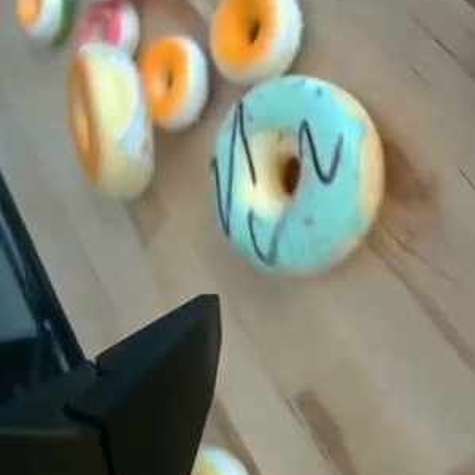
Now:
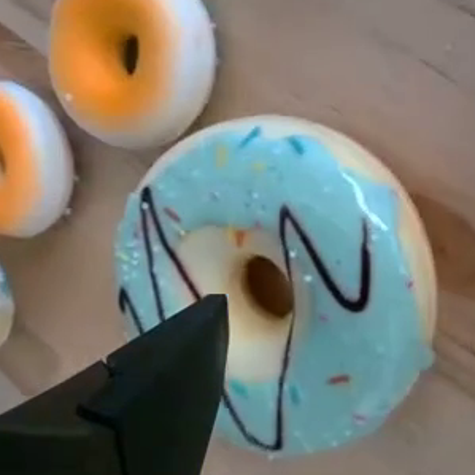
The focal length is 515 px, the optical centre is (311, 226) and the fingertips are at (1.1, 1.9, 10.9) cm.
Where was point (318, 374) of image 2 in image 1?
[300, 217]
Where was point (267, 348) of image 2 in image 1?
[280, 205]
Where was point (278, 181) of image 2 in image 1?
[305, 107]
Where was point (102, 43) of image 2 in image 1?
[240, 24]
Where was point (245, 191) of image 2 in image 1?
[288, 110]
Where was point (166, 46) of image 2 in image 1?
[273, 31]
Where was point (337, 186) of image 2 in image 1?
[334, 115]
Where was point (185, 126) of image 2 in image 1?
[272, 77]
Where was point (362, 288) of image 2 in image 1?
[331, 170]
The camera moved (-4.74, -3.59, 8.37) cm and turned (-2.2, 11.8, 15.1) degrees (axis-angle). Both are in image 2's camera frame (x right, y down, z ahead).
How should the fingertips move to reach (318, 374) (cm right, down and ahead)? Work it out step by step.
In image 1: (300, 217)
Lens distortion: small
Corrected for the turn = (300, 217) rotated by (2.2, -11.8, -15.1) degrees = (188, 214)
Disparity in y = 214 - 374 = -160 px
Pixels from centre = 214 - 226 = -12 px
Depth = (focal length × move down - pixels from centre × move ahead) / disparity = (515 × (-3.59) - (-12) × 8.37) / (-160) = (-1848.85 - (-100.44)) / (-160) = -1748.41 / (-160) = 10.9 cm
Right of the camera = (x - centre x) × depth / focal length = (318 - 311) × 10.9 / 515 = 0.1 cm
Down from the camera = (y - centre y) × depth / focal length = (374 - 226) × 10.9 / 515 = 3.1 cm
From the fingertips = (right, down, depth) - fingertips = (0.1, 3.1, 10.9) - (1.1, 1.9, 10.9) = (-1.0, 1.2, 0.0) cm
Between the fingers? maybe
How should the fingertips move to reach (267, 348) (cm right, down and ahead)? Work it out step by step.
In image 1: (280, 205)
Lens distortion: small
Corrected for the turn = (280, 205) rotated by (2.2, -11.8, -15.1) degrees = (164, 208)
Disparity in y = 208 - 348 = -140 px
Pixels from centre = 208 - 226 = -18 px
Depth = (focal length × move down - pixels from centre × move ahead) / disparity = (515 × (-3.59) - (-18) × 8.37) / (-140) = (-1848.85 - (-150.66)) / (-140) = -1698.19 / (-140) = 12.1 cm
Right of the camera = (x - centre x) × depth / focal length = (267 - 311) × 12.1 / 515 = -1.0 cm
Down from the camera = (y - centre y) × depth / focal length = (348 - 226) × 12.1 / 515 = 2.9 cm
From the fingertips = (right, down, depth) - fingertips = (-1.0, 2.9, 12.1) - (1.1, 1.9, 10.9) = (-2.1, 1.0, 1.2) cm
Between the fingers? maybe
